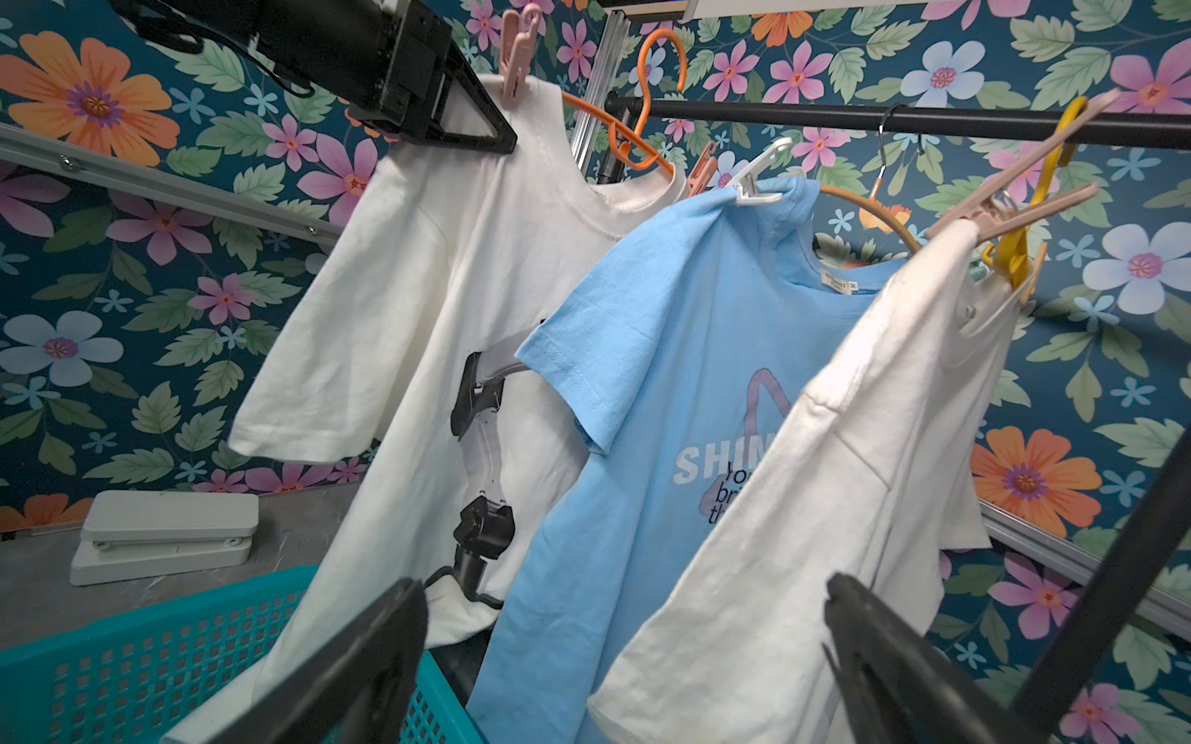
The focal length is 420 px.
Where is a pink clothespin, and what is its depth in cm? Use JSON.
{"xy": [518, 42], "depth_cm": 28.5}
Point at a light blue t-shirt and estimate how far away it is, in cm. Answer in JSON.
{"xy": [680, 349], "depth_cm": 32.9}
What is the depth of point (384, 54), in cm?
24.5
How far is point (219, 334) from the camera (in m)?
0.584
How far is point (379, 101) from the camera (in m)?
0.245
